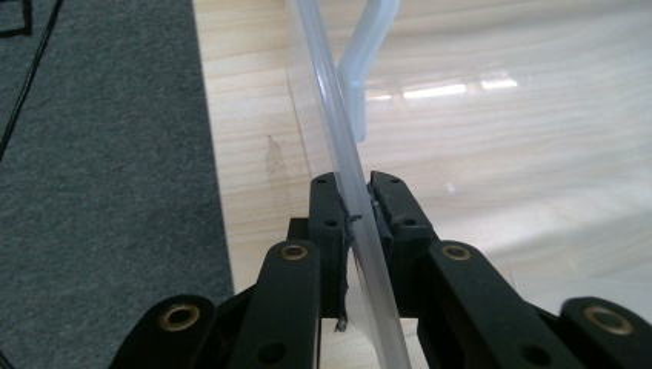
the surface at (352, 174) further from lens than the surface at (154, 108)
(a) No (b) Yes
a
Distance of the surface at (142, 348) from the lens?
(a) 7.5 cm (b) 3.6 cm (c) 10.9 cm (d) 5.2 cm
d
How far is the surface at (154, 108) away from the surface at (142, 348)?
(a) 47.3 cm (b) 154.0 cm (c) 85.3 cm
c
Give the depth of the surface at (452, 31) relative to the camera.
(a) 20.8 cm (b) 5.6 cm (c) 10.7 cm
a
